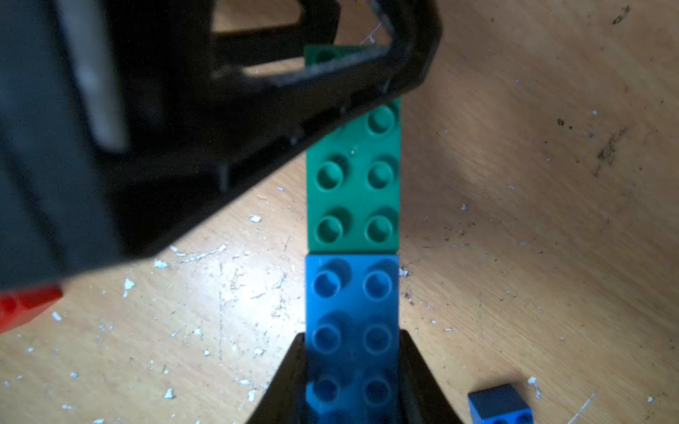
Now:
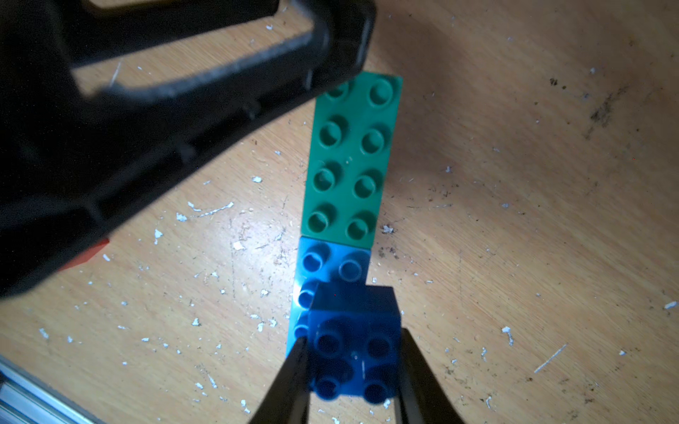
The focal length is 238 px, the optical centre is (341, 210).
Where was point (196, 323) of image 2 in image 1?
[170, 396]
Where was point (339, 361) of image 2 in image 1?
moved
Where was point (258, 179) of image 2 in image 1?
[256, 218]
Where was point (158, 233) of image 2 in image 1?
[129, 284]
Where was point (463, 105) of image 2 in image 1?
[476, 143]
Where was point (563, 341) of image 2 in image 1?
[591, 390]
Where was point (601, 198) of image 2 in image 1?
[614, 235]
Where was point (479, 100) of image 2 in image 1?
[491, 137]
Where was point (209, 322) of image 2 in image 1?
[186, 392]
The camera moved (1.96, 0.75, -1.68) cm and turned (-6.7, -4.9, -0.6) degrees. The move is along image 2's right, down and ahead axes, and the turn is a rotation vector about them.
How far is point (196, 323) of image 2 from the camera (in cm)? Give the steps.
Match in image 1: (170, 396)
Lens distortion: small, but non-square pixels can throw off triangulation
Depth by eye ≈ 20.5 cm
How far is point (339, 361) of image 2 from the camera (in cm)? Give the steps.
Match in image 1: it moved, so can't triangulate
Depth by eye ≈ 7.9 cm
